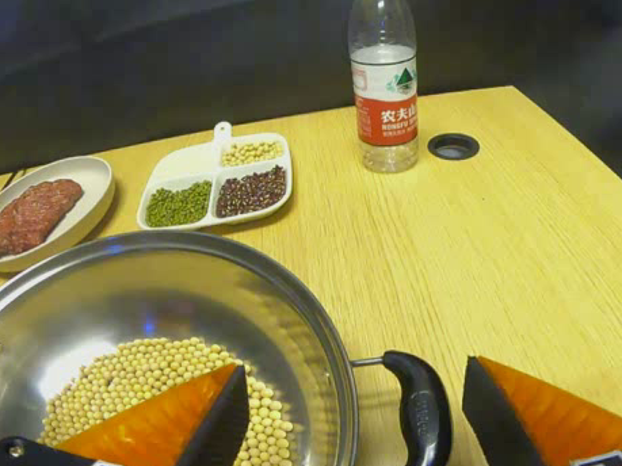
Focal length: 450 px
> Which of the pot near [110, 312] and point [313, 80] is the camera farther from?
Point [313, 80].
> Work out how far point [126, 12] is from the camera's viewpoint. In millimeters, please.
About 456 mm.
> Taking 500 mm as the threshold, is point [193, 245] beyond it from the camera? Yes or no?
No.
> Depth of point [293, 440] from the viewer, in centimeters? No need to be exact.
About 21 cm.
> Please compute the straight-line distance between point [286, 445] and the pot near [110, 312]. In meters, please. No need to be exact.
About 0.17 m.
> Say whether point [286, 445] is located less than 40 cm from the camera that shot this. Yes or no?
Yes.
